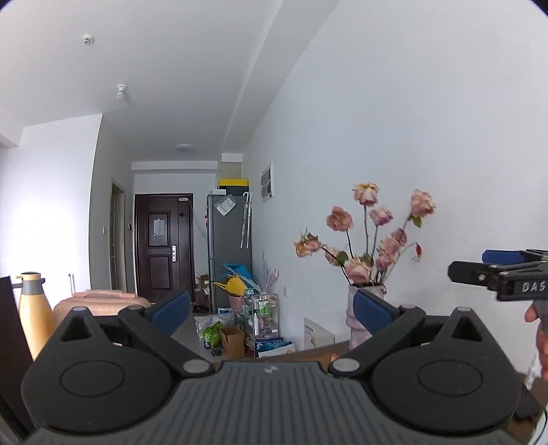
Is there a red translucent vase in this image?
No.

